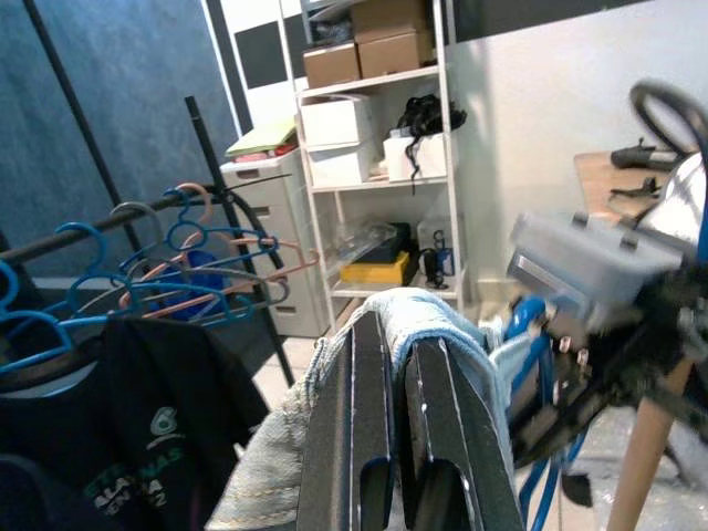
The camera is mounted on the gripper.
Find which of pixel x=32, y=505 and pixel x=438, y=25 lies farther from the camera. Pixel x=438, y=25
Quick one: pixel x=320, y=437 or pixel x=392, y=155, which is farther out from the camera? Pixel x=392, y=155
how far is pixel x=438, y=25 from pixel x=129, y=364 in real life Approximately 126 centimeters
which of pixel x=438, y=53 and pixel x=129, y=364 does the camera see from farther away Pixel x=438, y=53
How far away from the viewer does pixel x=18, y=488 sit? Approximately 39 centimeters
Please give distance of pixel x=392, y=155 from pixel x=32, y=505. Approximately 134 centimeters
